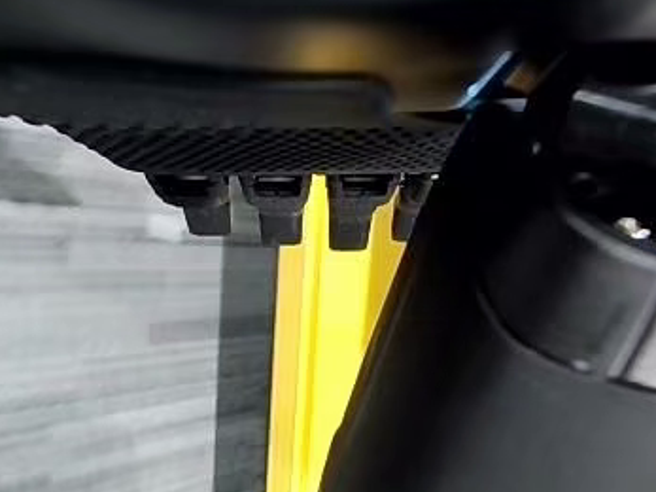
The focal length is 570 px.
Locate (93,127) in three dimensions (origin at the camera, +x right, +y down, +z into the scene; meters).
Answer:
(-0.033, -0.016, 0.081)

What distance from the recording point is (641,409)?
61mm

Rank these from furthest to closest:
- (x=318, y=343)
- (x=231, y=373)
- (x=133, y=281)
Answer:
(x=231, y=373) > (x=133, y=281) > (x=318, y=343)

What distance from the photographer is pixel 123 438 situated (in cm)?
67.9

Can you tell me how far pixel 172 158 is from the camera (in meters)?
0.10

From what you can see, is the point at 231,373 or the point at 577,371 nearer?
the point at 577,371

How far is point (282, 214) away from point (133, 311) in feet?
1.76

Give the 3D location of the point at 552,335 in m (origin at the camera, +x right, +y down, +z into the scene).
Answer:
(0.024, 0.009, 0.060)

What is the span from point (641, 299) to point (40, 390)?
0.67 meters

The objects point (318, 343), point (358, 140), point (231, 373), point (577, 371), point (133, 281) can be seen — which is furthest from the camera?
point (231, 373)

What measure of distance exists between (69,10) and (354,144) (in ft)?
0.16

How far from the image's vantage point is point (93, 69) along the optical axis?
62 millimetres

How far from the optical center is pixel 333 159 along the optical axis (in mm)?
101

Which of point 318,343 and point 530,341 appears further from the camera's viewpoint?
point 318,343

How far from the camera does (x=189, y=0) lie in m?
0.05

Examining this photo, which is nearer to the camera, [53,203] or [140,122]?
[140,122]

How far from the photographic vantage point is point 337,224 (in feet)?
0.62

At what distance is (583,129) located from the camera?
62mm

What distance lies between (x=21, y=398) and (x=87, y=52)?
2.136 ft

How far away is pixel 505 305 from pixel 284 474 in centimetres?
60.6

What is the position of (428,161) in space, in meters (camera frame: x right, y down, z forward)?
(0.018, -0.015, 0.102)

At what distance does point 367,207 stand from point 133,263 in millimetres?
559

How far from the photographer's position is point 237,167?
0.10 meters
